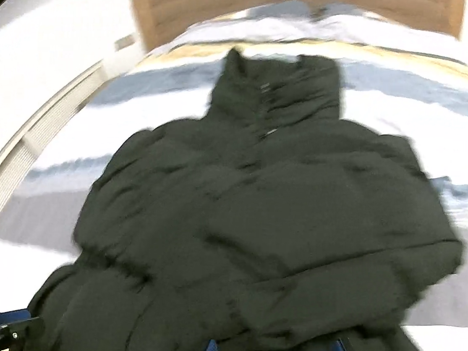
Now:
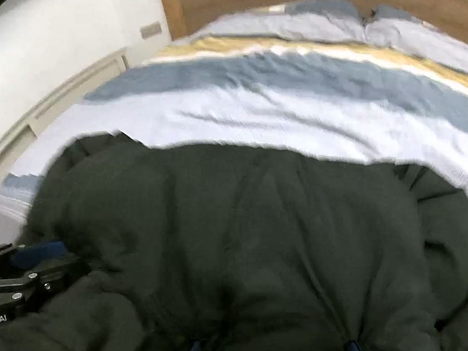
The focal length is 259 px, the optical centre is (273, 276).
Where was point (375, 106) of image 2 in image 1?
hidden
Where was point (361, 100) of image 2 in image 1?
hidden
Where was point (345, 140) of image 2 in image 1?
hidden
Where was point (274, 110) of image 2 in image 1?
hidden
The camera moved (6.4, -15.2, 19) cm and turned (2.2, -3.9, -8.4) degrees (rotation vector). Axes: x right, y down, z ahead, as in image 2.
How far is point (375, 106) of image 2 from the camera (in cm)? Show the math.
Same point in image 1: hidden, so can't triangulate
Estimated depth ≈ 31.0 cm
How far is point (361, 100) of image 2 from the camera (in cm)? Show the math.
Same point in image 1: hidden, so can't triangulate
Estimated depth ≈ 32.2 cm
